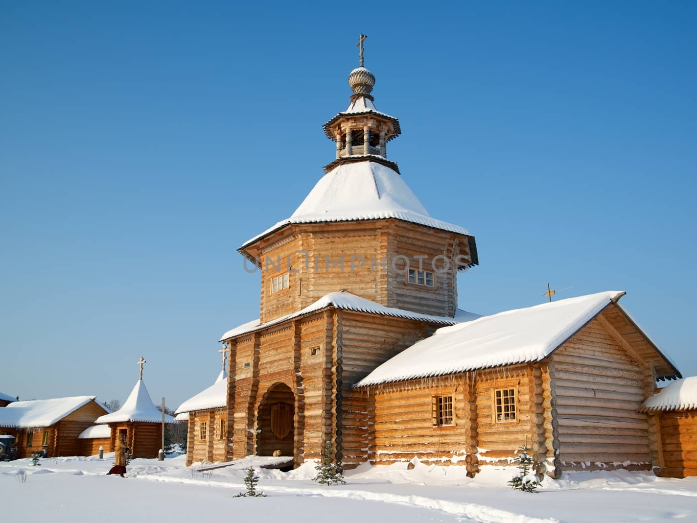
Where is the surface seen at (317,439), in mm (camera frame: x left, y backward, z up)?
(1034, -21776, -6038)

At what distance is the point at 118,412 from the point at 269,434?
70.8 ft

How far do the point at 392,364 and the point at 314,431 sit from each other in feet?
11.8

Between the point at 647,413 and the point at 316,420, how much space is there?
412 inches

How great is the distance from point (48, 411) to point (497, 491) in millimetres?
41715

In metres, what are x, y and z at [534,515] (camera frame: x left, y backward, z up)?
(-2.95, -10.15, -4.01)

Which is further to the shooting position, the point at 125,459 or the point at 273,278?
the point at 273,278

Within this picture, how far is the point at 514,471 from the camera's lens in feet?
53.8

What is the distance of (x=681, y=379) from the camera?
19.3m

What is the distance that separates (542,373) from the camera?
660 inches

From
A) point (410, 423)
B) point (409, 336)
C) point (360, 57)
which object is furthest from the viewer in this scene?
point (360, 57)

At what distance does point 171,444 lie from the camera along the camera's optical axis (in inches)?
1995

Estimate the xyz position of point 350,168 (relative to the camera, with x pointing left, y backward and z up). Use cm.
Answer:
(-10, -2869, 416)

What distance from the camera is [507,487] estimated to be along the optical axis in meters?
15.4

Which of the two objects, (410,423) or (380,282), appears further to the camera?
(380,282)

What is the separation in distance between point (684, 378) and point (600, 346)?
9.28 feet

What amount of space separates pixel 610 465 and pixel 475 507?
8.27m

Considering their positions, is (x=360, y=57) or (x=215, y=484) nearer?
(x=215, y=484)

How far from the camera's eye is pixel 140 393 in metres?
44.2

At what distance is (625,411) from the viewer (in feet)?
61.8

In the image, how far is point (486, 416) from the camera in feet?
58.5

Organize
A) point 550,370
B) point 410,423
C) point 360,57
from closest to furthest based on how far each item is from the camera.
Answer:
point 550,370 < point 410,423 < point 360,57

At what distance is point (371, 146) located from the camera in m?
30.4
